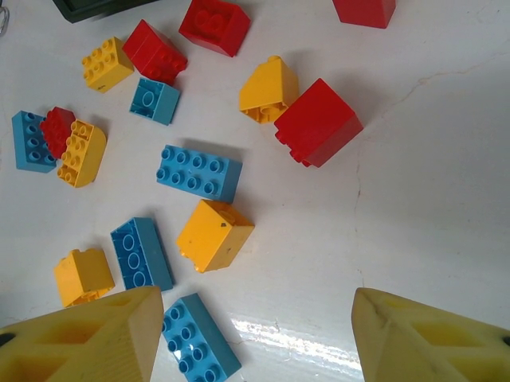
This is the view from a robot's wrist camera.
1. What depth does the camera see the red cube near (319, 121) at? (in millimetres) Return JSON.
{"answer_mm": 180}
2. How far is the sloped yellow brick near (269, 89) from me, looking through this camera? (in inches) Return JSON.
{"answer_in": 8}
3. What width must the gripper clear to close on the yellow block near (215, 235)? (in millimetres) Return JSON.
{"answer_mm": 42}
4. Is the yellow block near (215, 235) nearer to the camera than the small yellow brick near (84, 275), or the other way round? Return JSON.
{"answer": "yellow block"}
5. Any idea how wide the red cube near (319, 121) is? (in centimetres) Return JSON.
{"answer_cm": 4}
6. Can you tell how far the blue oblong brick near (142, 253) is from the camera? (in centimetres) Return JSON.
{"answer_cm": 25}
